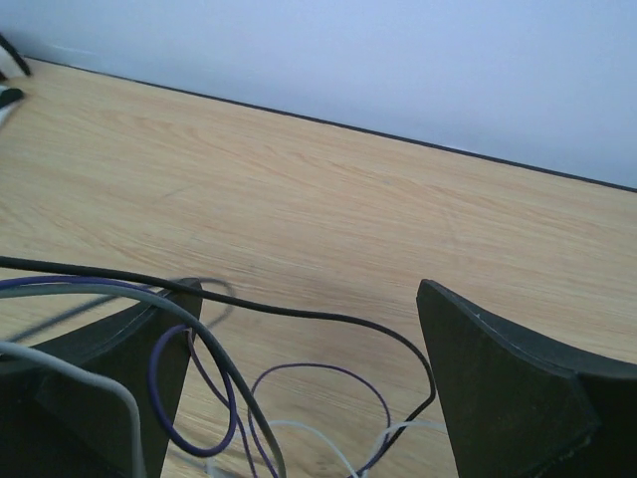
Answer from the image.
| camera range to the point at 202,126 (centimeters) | 43.4 |
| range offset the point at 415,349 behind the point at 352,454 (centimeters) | 4.9 |
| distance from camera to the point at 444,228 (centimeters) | 36.2 |
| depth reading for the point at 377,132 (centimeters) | 49.9 |
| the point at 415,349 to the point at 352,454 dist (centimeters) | 8.5 |
